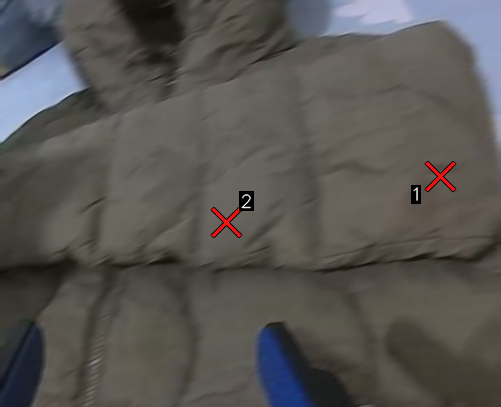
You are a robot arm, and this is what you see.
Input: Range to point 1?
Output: 0.222m
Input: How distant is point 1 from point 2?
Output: 0.126m
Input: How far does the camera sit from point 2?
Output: 0.253m
